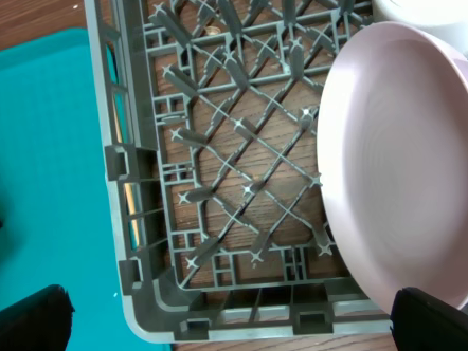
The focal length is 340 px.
<question>how far forward along the gripper's pointing direction is the pale pink bowl at [414, 148] relative to the finger tips
I need it in millimetres.</question>
<answer>133</answer>
<question>For alignment with the pale pink bowl at [414, 148], would you move the gripper left or right?</question>
<answer>right</answer>
